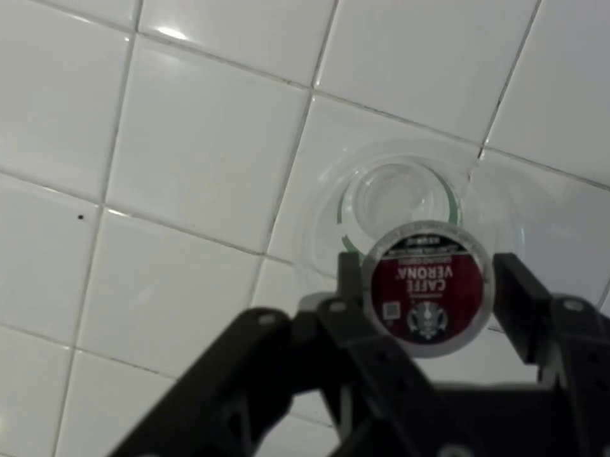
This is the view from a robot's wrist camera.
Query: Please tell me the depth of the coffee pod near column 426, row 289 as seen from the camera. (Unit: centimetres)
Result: 16.7 centimeters
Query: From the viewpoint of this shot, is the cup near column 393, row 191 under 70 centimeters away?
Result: yes
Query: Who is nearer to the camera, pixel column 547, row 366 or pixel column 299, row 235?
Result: pixel column 547, row 366
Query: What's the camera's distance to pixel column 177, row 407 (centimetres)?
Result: 9.1 centimeters
